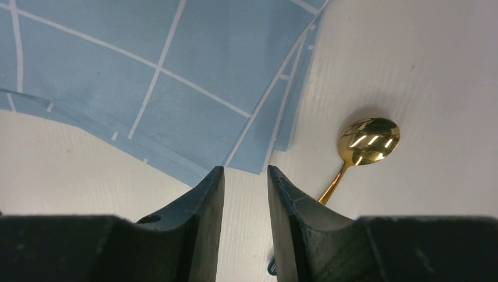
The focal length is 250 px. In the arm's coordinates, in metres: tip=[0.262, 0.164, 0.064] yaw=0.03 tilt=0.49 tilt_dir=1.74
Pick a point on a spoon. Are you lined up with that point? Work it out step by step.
Spoon: at (369, 139)
Spot straight below the gripper: (250, 135)
Error right in the picture ≈ 0.084 m
Error up in the picture ≈ 0.005 m
Picture right, in the arm's axes = (cos(yaw), sin(yaw)) = (cos(0.03), sin(0.03)) = (1.000, 0.030)
Picture up, in the arm's axes = (-sin(yaw), cos(yaw)) = (-0.030, 1.000)
Move = error right × picture right + error up × picture up = 0.084 × (1.000, 0.030) + 0.005 × (-0.030, 1.000) = (0.084, 0.008) m
Target = tip + move = (0.262, 0.164) + (0.084, 0.008) = (0.346, 0.172) m
Length of the move = √(0.084² + 0.008²) = 0.084 m
Lined up (within 0.02 m)? 0.084 ≥ 0.02, so no
